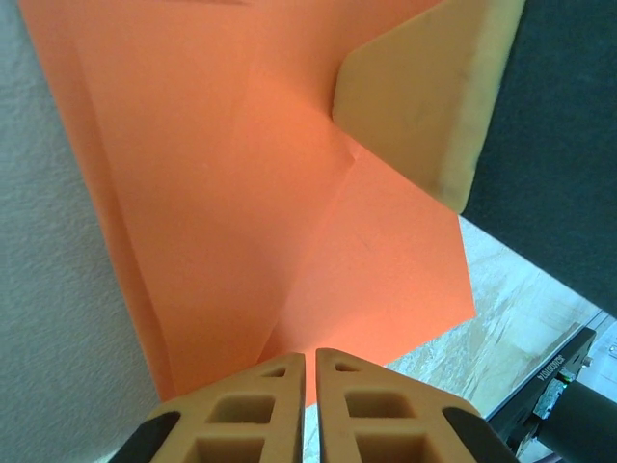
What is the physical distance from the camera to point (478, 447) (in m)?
0.053

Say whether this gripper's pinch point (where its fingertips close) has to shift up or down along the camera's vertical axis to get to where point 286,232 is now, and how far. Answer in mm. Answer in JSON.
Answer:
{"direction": "up", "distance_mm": 33}

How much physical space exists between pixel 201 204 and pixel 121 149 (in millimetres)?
16

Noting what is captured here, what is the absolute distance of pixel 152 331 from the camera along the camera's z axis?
0.256ft

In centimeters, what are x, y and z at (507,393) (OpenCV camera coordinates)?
(15.3, 12.4, 28.1)

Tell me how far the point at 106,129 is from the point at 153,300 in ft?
0.113

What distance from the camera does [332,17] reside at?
0.256ft

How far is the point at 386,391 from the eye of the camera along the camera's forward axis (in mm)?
71

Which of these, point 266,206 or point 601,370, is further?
point 601,370

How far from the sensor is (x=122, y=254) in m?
0.069

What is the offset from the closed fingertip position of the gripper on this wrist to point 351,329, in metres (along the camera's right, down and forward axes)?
(0.012, -0.006, 0.012)

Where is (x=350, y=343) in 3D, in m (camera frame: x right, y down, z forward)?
(0.013, 0.033, 0.108)

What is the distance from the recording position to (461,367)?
199 mm

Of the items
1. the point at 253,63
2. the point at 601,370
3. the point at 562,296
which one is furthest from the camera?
the point at 601,370

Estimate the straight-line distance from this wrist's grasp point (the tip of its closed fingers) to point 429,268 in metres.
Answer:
0.052

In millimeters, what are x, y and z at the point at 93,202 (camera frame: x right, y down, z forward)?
(-35, -5, 63)

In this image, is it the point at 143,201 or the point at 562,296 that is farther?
the point at 562,296

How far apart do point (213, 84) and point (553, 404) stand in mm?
370

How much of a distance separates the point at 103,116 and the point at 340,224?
0.171ft

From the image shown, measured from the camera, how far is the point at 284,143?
8.2cm

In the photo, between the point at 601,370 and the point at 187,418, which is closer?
the point at 187,418

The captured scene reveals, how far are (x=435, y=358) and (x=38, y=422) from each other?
0.504 feet

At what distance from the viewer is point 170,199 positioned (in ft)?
0.233

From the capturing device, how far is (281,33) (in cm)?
7.3

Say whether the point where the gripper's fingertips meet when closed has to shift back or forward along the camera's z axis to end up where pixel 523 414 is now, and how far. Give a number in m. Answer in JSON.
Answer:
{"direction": "forward", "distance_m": 0.203}

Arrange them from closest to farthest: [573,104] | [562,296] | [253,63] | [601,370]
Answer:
1. [573,104]
2. [253,63]
3. [562,296]
4. [601,370]
